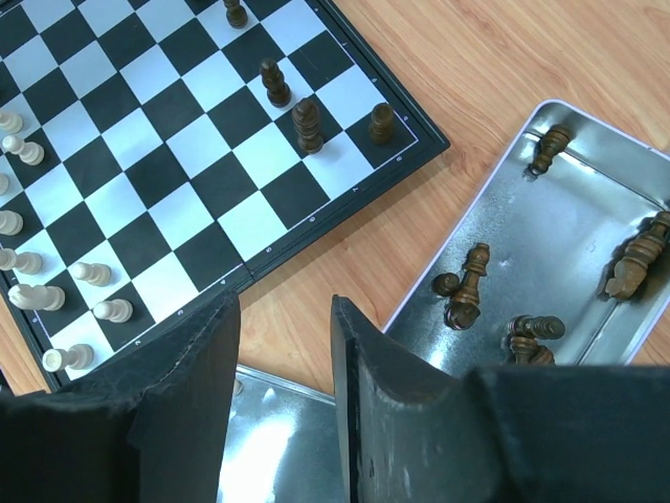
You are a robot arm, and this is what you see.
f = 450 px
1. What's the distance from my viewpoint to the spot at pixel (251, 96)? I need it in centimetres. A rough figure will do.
Somewhere near 32 centimetres.
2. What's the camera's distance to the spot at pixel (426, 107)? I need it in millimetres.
The camera is 330 millimetres from the spot at pixel (426, 107).
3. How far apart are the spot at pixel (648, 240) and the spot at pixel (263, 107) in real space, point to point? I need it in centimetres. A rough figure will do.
About 26 centimetres.
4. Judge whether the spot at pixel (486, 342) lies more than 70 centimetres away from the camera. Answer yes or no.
no
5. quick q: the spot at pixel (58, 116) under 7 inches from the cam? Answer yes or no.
no
